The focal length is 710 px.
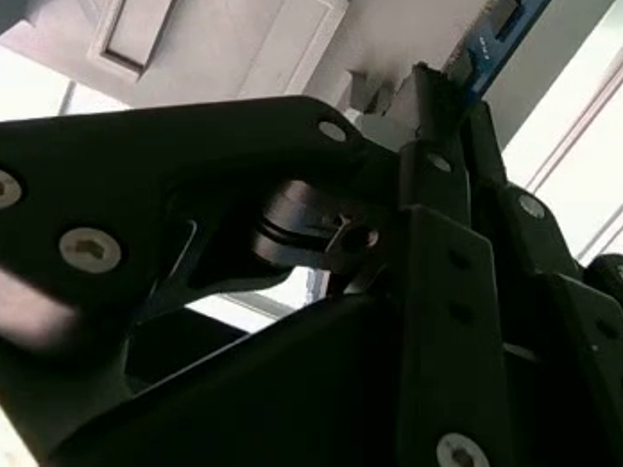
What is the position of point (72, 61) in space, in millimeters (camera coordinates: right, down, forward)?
(-79, -57, 240)

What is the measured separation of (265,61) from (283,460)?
17.0cm

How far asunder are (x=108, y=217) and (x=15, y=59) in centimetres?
19.1

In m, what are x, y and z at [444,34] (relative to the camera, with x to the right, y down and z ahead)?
(0.042, -0.063, 0.218)

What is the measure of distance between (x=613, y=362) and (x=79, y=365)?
62mm

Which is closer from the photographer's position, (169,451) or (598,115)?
(169,451)

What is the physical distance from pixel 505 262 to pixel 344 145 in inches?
1.30

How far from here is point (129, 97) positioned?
9.65 inches

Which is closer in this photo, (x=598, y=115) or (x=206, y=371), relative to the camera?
(x=206, y=371)

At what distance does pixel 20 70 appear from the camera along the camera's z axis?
251 mm

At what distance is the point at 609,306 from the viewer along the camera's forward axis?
3.89 inches

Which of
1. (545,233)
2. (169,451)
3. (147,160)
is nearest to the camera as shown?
(169,451)

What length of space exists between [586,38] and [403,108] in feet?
0.312

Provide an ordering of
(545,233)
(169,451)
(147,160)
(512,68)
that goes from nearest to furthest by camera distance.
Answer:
(169,451) < (147,160) < (545,233) < (512,68)

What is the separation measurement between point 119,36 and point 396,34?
86 millimetres

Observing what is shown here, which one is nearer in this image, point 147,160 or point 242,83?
point 147,160

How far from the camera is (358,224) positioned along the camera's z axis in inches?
4.55

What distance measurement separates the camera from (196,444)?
0.067 meters

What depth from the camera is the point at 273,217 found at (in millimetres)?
115

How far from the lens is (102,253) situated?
7.9 centimetres

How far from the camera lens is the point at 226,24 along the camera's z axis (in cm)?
22.4

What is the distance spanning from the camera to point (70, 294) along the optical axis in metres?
0.074

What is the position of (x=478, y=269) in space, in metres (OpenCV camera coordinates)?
(0.023, 0.005, 0.095)
